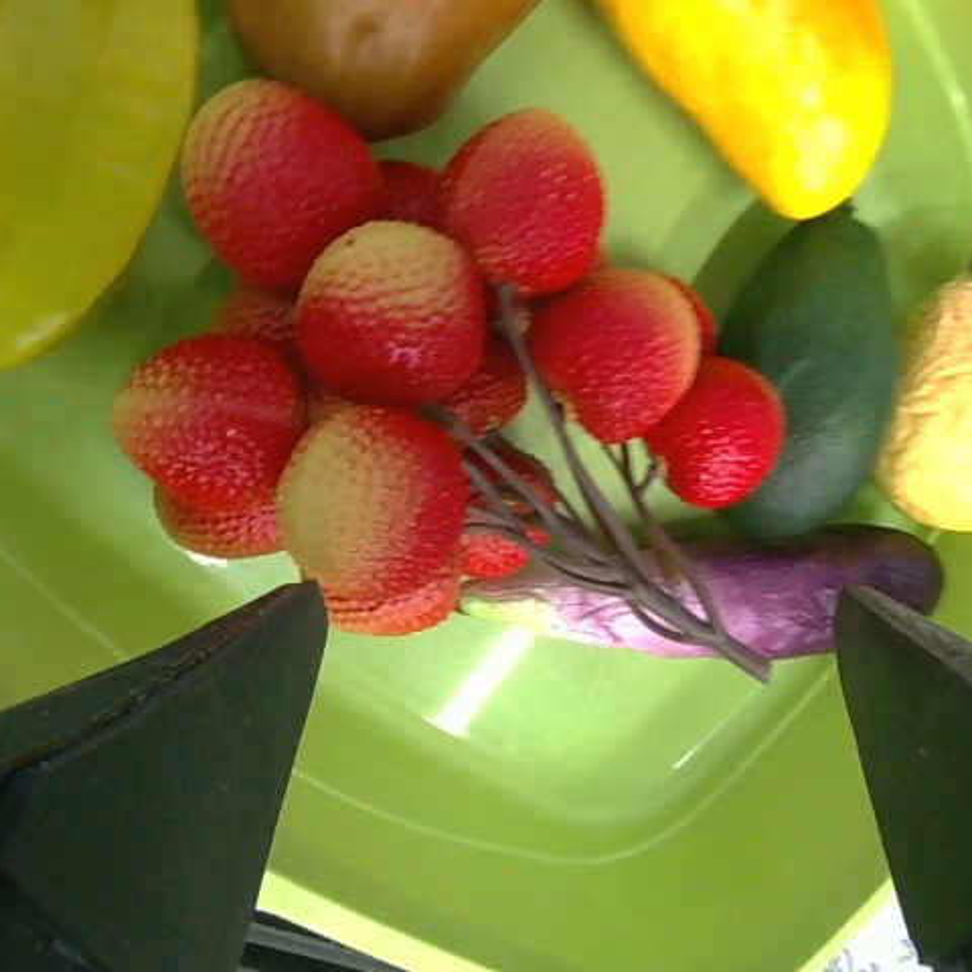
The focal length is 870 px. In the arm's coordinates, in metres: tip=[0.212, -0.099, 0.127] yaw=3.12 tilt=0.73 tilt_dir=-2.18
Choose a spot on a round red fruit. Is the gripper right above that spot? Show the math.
Round red fruit: at (389, 302)
Spot straight below the gripper: (458, 506)
Gap right in the picture ≈ -0.019 m
Gap up in the picture ≈ 0.049 m
Picture right, in the arm's axes = (cos(yaw), sin(yaw)) = (cos(3.12), sin(3.12)) = (-1.000, 0.022)
Picture up, in the arm's axes = (-sin(yaw), cos(yaw)) = (-0.022, -1.000)
Move = gap right · picture right + gap up · picture up = -0.019 · (-1.000, 0.022) + 0.049 · (-0.022, -1.000) = (0.018, -0.049) m
New position = tip + move = (0.212, -0.099) + (0.018, -0.049) = (0.230, -0.148) m
Distance to move = √(0.018² + (-0.049)²) = 0.052 m
Lined up (within 0.02 m)? 0.052 ≥ 0.02, so no
